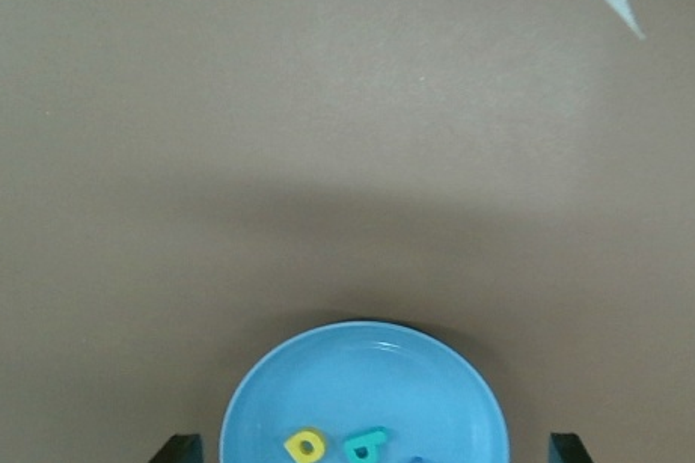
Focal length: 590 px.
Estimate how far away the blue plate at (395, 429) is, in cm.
41.0
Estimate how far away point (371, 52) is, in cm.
38.9
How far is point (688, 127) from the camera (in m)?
0.398
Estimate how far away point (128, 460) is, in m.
0.429
